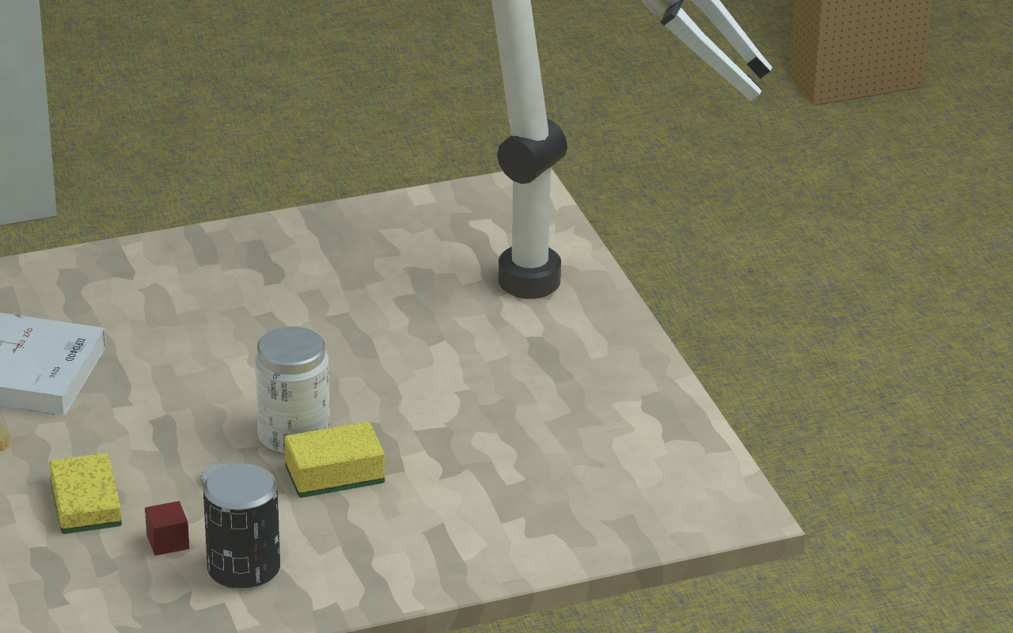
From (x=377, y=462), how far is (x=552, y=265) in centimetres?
41.9

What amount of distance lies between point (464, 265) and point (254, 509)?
644mm

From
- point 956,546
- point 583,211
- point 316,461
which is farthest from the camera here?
point 583,211

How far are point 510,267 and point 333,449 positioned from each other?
0.406m

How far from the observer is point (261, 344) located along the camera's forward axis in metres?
3.208

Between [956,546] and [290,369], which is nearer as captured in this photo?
[290,369]

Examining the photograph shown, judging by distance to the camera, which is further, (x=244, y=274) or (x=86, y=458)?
(x=244, y=274)

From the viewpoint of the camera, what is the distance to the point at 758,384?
182.26 inches

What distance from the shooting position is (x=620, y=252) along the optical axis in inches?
194.14

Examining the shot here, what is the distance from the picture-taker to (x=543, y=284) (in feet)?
11.457

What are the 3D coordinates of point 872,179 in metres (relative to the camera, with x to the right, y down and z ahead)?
(0.619, -0.232, 5.130)

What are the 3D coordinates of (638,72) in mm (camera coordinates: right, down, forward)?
(236, -437, 5421)

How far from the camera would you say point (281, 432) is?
322.8 centimetres

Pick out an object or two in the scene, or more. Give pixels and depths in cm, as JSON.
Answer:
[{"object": "cube", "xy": [167, 528], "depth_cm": 308.8}, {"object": "can", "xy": [241, 526], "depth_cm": 301.0}]

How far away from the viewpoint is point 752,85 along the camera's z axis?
3.162 m

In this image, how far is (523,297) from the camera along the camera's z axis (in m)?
3.499

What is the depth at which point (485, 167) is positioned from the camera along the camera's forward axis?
5.144 metres

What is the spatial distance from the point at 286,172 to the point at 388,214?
1491mm
